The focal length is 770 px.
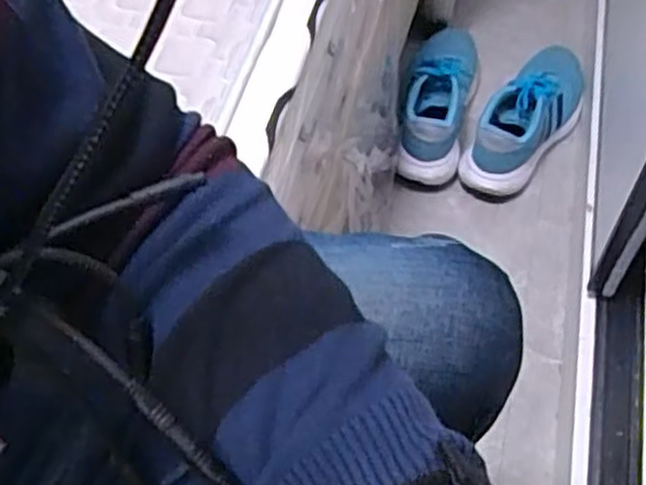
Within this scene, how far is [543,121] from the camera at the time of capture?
3.880 feet

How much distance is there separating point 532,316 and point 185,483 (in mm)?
765

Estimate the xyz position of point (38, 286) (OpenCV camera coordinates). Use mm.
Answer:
(-113, 18, 307)

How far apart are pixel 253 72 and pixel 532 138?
62.7 centimetres

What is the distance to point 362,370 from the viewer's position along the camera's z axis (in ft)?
0.99

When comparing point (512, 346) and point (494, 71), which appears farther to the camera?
point (494, 71)

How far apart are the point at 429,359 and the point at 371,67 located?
60.0 centimetres

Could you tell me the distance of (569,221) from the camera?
1142mm

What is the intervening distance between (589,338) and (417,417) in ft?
2.24

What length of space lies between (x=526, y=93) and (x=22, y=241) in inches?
39.67

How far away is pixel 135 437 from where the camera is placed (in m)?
0.36

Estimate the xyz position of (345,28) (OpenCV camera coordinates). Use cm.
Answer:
(2.2, -20.5, 76.4)

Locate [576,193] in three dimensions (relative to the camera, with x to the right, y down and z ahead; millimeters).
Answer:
(384, -73, 1173)

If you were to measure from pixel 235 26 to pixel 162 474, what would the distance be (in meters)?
0.44

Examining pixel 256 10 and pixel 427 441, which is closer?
pixel 427 441

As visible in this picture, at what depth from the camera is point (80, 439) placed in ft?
1.17

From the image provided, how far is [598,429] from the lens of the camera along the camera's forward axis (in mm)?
834

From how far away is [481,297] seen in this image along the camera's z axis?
1.369 feet

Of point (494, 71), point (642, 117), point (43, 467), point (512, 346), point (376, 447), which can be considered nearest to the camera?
point (376, 447)

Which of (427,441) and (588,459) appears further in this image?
(588,459)

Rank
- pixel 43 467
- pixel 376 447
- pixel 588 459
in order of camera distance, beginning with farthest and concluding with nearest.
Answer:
pixel 588 459
pixel 43 467
pixel 376 447

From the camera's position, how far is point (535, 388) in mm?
1013

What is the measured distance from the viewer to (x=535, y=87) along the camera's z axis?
1190 mm
